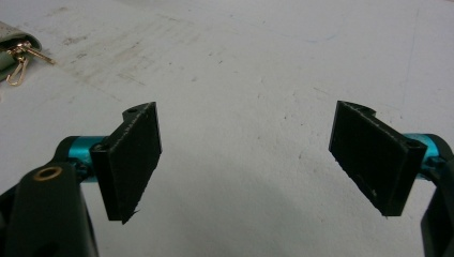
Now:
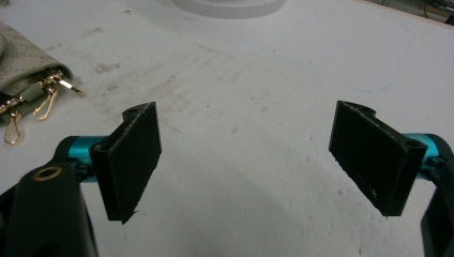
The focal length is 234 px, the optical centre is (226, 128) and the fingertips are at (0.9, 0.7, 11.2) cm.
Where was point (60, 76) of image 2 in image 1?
[29, 46]
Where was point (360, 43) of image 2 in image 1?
[310, 4]
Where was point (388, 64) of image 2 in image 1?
[334, 20]
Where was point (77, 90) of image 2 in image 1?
[48, 58]
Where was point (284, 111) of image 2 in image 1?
[239, 62]
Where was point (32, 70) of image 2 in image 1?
[0, 39]
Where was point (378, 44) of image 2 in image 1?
[327, 4]
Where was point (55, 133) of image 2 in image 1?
[29, 95]
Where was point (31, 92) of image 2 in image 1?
[2, 61]
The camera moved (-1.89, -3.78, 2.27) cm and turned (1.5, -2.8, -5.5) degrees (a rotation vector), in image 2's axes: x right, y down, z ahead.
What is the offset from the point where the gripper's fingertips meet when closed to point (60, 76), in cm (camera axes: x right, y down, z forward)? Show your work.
Match in image 1: (29, 46)
Lens distortion: small
With the camera's turn undone = (29, 46) rotated by (-1.5, 2.8, 5.5) degrees = (57, 39)
Parallax in y = 39 − 76 = -37 px
Pixels from centre = 39 − 128 = -89 px
Depth = (focal length × move down − pixels from centre × move ahead) / parallax = (234 × (-3.78) − (-89) × 2.27) / (-37) = (-884.52 − (-202.03)) / (-37) = -682.49 / (-37) = 18.4 cm
Right of the camera ≈ -13.2 cm
Down from the camera ≈ -4.1 cm
Offset = (right, down, depth) − fingertips = (-13.2, -4.1, 18.4) − (0.9, 0.7, 11.2) = (-14.1, -4.8, 7.2) cm
Between the fingers? no
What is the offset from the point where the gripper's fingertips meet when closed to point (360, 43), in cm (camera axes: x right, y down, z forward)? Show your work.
Match in image 1: (310, 4)
Lens distortion: small
With the camera's turn undone = (310, 4) rotated by (-1.5, 2.8, 5.5) degrees = (333, 19)
Parallax in x = 333 − 360 = -27 px
Pixels from centre = 333 − 226 = 107 px
Depth = (focal length × move right − pixels from centre × move ahead) / parallax = (234 × (-1.89) − 107 × 2.27) / (-27) = (-442.26 − 242.89) / (-27) = -685.15 / (-27) = 25.4 cm
Right of the camera ≈ 14.7 cm
Down from the camera ≈ -9.3 cm
Offset = (right, down, depth) − fingertips = (14.7, -9.3, 25.4) − (0.9, 0.7, 11.2) = (13.8, -10.0, 14.2) cm
Between the fingers? no
